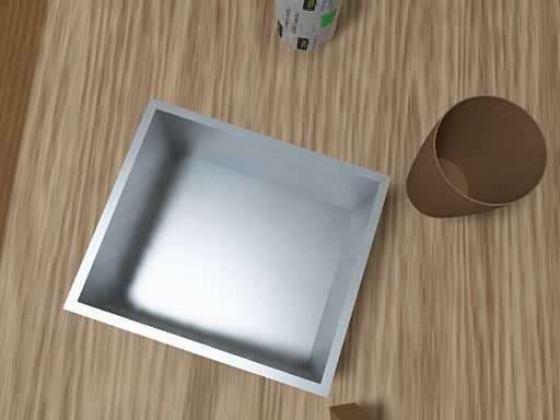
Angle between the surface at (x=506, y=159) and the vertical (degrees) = 6 deg
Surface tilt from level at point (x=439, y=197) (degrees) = 85 deg
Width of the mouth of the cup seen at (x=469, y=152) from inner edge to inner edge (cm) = 9 centimeters
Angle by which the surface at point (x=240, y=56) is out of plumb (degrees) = 90 deg
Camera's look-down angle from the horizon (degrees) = 78 deg
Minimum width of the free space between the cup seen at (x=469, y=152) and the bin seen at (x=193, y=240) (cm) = 4 centimeters
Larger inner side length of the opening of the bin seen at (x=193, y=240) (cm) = 19 centimeters
